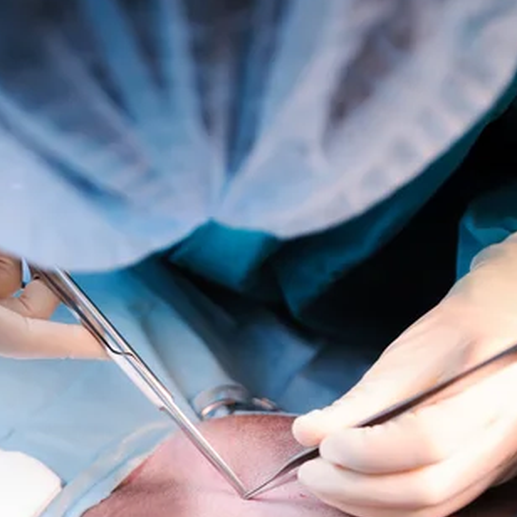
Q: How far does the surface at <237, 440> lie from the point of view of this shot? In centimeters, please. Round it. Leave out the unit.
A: 55
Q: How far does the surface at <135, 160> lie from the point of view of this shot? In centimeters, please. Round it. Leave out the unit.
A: 33
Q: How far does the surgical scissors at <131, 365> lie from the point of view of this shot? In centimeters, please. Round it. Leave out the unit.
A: 50
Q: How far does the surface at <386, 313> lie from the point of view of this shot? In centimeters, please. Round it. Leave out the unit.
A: 64
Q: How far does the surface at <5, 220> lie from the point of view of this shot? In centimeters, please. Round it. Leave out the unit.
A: 34
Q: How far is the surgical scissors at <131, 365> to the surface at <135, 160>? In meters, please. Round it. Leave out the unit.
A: 0.18
